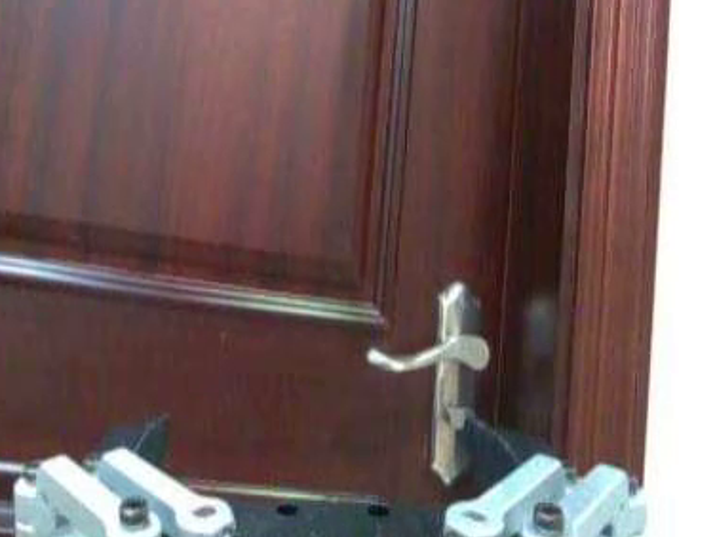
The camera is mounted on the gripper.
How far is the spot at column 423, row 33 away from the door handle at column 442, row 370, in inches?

9.5 in

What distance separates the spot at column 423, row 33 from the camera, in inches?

23.8 in

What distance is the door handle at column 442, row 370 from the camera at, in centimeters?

58.6 cm

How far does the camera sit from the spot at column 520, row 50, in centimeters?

61.9 cm

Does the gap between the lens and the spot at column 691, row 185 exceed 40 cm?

Yes

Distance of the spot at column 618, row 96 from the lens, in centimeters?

53.5 cm

